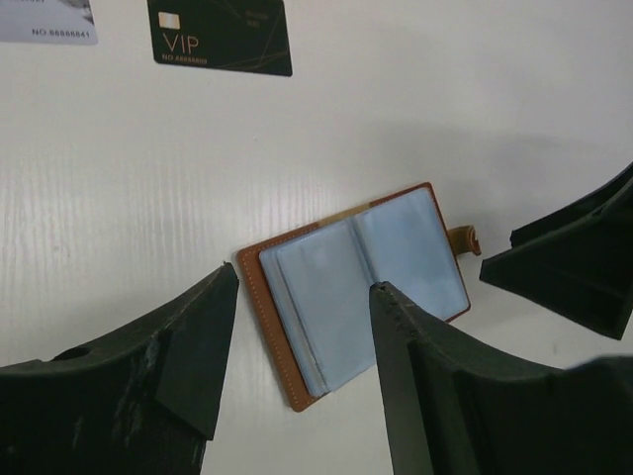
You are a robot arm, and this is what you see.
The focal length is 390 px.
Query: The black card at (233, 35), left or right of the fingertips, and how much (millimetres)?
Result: Left by 46 mm
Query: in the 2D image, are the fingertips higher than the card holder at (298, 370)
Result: Yes
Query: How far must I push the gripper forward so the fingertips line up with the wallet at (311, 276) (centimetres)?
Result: Approximately 5.3 cm
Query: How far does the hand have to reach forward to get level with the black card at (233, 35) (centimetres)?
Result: Approximately 16.9 cm
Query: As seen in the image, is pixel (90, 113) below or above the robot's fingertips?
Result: Above
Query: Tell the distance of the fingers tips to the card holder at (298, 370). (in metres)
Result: Approximately 0.100 m
